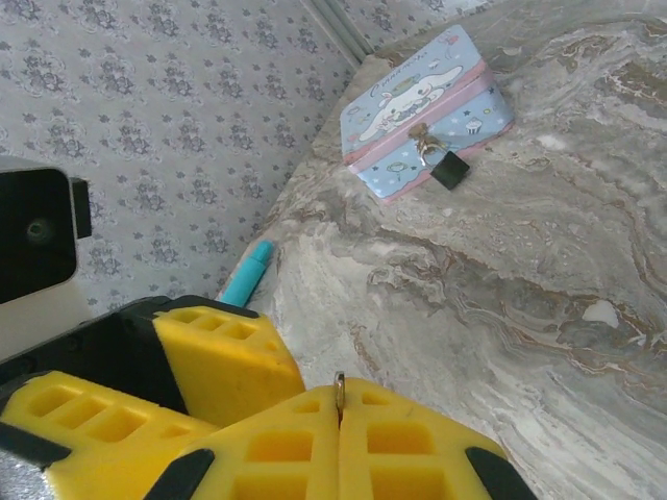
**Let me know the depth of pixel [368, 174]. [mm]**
460

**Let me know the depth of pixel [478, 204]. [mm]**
398

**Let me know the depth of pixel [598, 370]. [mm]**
258

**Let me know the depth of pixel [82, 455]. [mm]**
88

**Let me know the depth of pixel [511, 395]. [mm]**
286

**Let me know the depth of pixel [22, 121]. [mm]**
520

